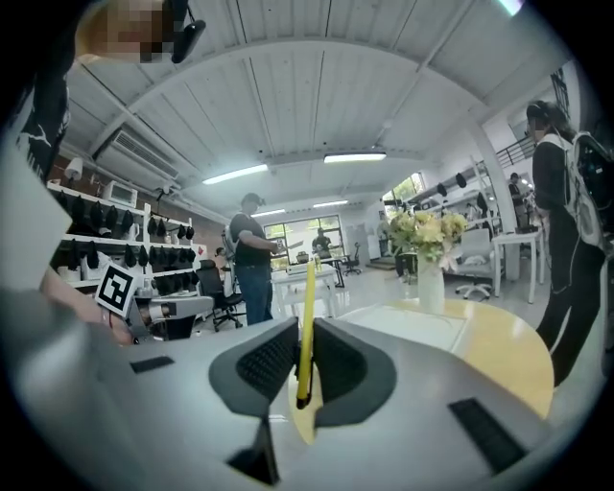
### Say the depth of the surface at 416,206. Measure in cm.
289.8 centimetres

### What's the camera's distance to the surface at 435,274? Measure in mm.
302 millimetres

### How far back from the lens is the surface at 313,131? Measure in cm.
204.3 centimetres

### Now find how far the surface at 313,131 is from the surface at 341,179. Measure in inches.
81.5 inches

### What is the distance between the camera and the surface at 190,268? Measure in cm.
227.5 centimetres

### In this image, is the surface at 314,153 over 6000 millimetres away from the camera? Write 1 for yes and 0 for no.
0

